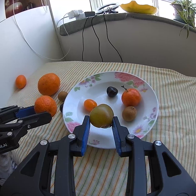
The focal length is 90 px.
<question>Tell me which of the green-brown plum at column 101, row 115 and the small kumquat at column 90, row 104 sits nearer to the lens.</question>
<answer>The green-brown plum</answer>
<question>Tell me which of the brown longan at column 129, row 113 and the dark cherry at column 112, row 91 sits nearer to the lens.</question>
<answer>The brown longan</answer>
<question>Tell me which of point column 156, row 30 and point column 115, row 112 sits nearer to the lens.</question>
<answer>Point column 115, row 112</answer>
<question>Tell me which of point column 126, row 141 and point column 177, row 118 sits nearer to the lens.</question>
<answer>Point column 126, row 141</answer>
